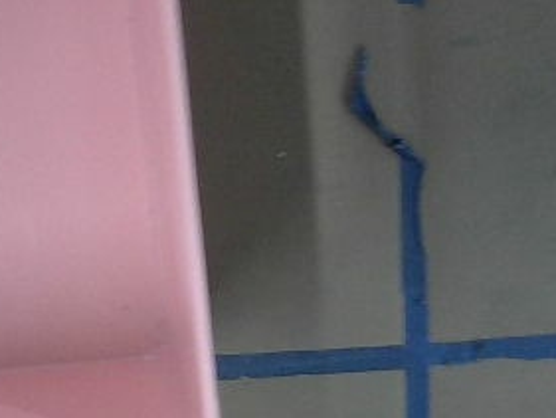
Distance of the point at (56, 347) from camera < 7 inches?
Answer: No.
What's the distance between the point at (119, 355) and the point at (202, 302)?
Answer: Approximately 4.4 inches.
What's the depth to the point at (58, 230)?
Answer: Approximately 13.5 inches.
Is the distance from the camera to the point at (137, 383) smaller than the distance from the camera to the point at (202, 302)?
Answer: No.
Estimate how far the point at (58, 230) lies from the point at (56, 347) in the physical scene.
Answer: Approximately 1.8 inches.
